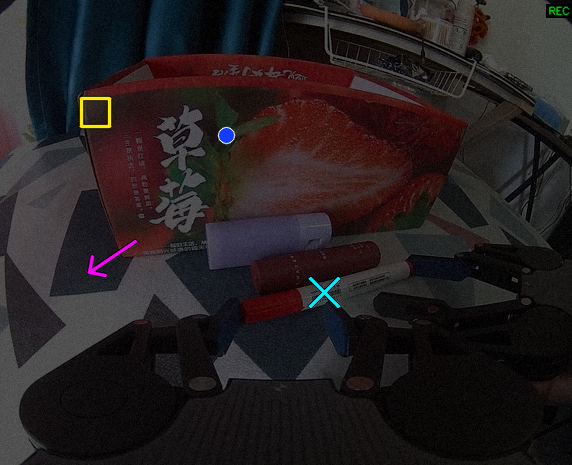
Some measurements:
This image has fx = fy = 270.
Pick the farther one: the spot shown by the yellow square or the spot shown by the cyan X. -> The spot shown by the cyan X.
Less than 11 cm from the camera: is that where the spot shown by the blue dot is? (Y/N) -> N.
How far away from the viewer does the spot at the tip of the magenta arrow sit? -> Roughly 16.9 cm.
